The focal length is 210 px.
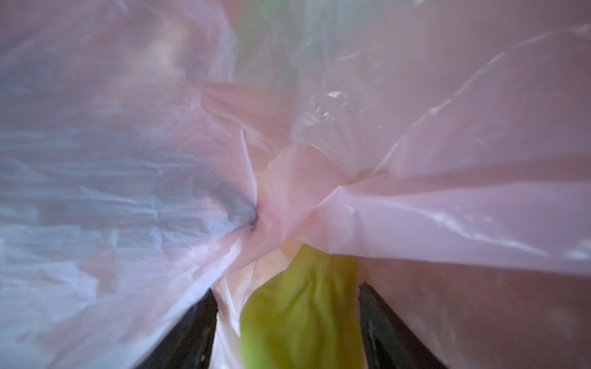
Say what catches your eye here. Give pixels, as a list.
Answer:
- green fruit [297,326]

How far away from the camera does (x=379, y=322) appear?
0.240ft

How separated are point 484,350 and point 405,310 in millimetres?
34

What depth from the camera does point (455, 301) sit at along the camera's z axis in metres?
0.101

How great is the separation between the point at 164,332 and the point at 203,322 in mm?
83

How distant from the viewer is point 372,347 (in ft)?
0.266

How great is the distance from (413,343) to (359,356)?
0.060 m

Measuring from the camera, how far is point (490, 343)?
0.088 m

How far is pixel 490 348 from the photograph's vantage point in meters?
0.087

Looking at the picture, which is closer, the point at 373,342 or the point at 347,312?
the point at 373,342

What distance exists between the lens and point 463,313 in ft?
0.319

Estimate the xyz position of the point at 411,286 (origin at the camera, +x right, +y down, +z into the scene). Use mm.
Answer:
(70, 58, 117)

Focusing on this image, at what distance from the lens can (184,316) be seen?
0.074 metres

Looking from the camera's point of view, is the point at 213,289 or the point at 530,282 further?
the point at 213,289

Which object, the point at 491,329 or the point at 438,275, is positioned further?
the point at 438,275

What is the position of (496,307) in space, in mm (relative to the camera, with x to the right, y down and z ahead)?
(90, 52, 89)

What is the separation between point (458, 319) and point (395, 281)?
0.032 m

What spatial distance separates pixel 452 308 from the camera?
10.1 centimetres
